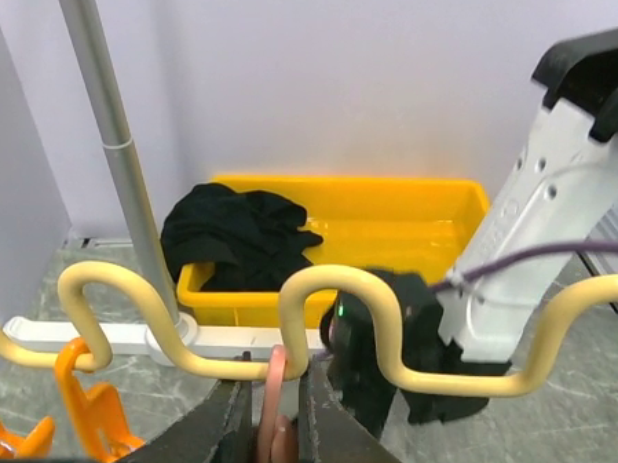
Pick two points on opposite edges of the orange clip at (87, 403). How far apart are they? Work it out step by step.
Real span ≈ 1.4 cm
Endpoints: (69, 413), (114, 389)
Span in the image = √((114 - 69)² + (413 - 389)²) = 51 px
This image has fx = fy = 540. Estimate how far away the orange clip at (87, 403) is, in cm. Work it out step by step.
Distance = focal length × real span / span in the image = 540 × 1.4 / 51 = 14.8 cm
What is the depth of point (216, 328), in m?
0.595
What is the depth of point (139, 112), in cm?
67.5
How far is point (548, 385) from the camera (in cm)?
56.0
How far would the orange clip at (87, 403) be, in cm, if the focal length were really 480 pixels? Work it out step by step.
Distance = focal length × real span / span in the image = 480 × 1.4 / 51 = 13.2 cm
